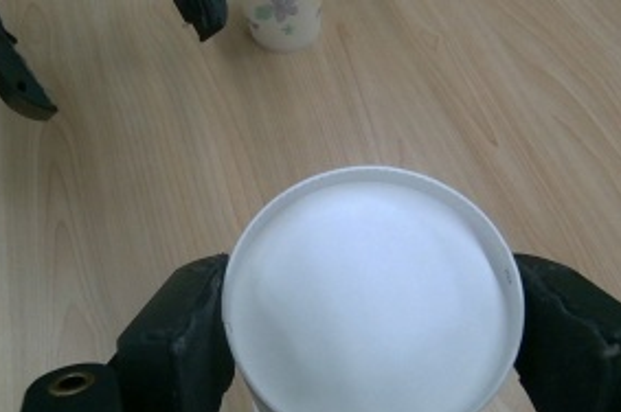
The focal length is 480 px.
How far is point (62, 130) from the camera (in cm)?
33.1
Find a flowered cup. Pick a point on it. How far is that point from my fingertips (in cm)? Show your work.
Where the fingertips would meet: at (368, 290), depth ≈ 11.2 cm
Flowered cup: at (295, 31), depth ≈ 33.5 cm
Forward = object depth - fingertip depth = 33.5 - 11.2 = 22.3 cm
Right of the fingertips ≈ -3.4 cm
Down from the fingertips ≈ -16.9 cm
Straight-line distance = sqrt(forward^2 + right^2 + down^2) = sqrt(22.3^2 + (-3.4)^2 + (-16.9)^2) = 28.2 cm
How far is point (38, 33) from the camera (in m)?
0.369
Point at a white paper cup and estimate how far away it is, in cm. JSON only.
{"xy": [371, 301], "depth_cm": 8.5}
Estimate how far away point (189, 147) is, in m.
0.321
